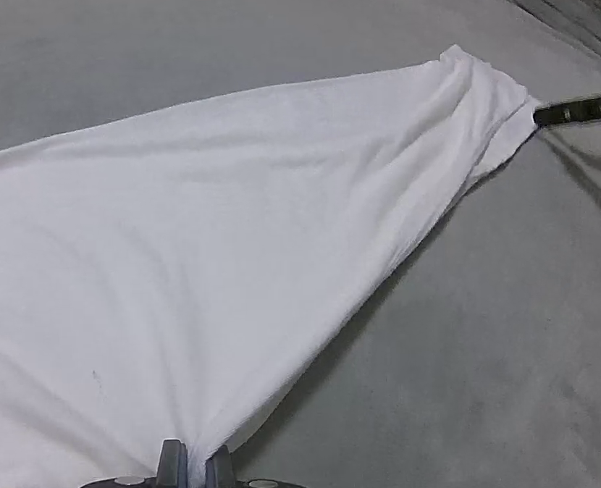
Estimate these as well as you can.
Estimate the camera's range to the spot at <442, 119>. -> about 378 mm
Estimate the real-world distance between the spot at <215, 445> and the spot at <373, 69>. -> about 365 mm
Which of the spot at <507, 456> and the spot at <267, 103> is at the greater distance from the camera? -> the spot at <267, 103>
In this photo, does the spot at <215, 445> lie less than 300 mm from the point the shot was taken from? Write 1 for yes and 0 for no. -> 1
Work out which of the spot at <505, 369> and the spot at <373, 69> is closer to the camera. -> the spot at <505, 369>
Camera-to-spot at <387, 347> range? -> about 212 mm
